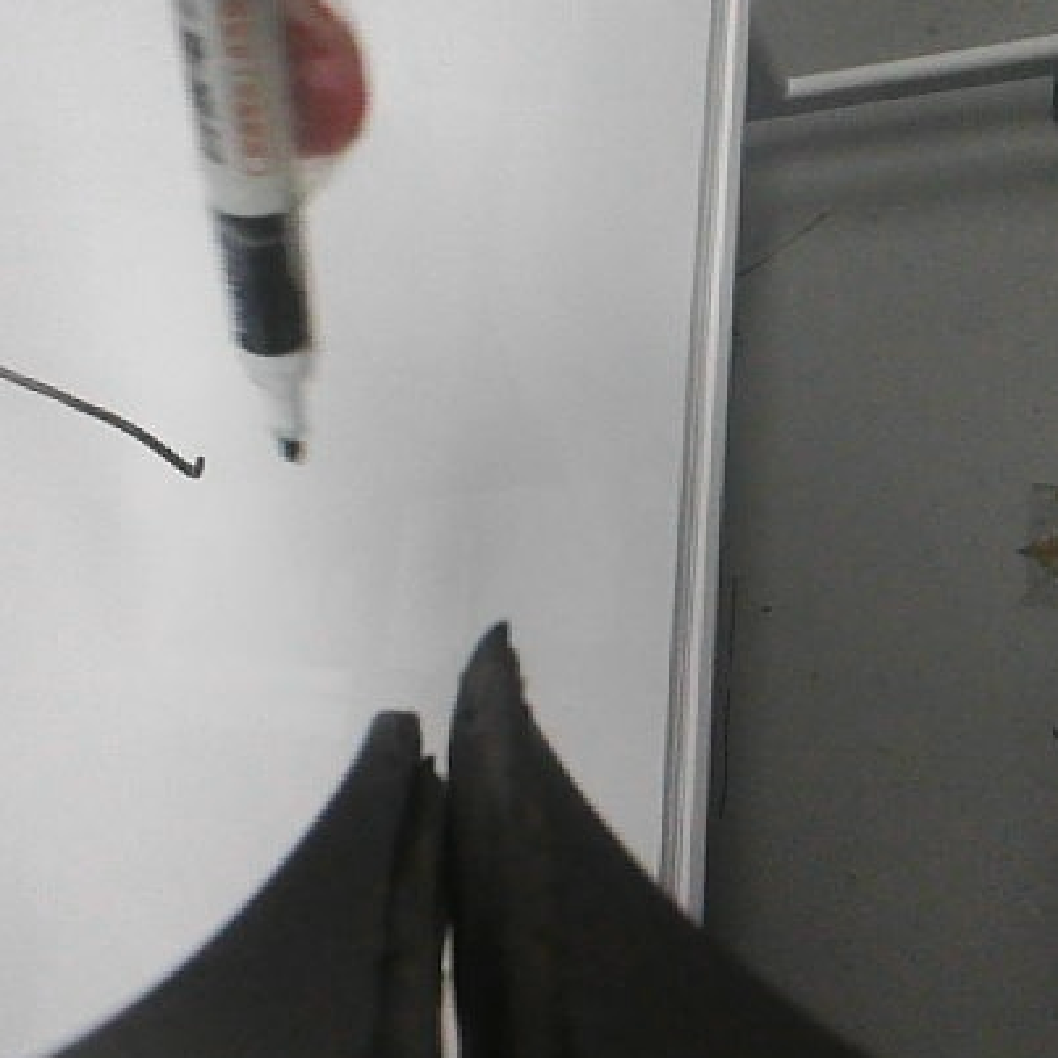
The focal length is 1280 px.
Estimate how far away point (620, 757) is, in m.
0.39
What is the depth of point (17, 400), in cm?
33.1
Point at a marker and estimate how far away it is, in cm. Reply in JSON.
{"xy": [232, 35], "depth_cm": 19.0}
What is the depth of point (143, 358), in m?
0.34
